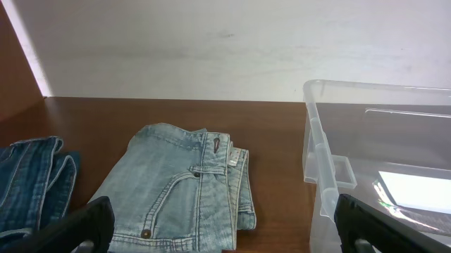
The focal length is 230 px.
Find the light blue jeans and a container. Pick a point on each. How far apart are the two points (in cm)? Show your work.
Light blue jeans: at (176, 190), depth: about 29.5 cm
Container: at (376, 155), depth: about 39.6 cm
Difference across the image: about 32.8 cm
Depth difference = 39.6 - 29.5 = 10.1 cm
Total distance = sqrt(difference across the image^2 + depth difference^2) = sqrt(32.8^2 + 10.1^2) = 34.3 cm
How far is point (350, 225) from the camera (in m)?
0.084
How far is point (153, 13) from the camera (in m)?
0.544
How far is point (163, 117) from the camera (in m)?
0.550
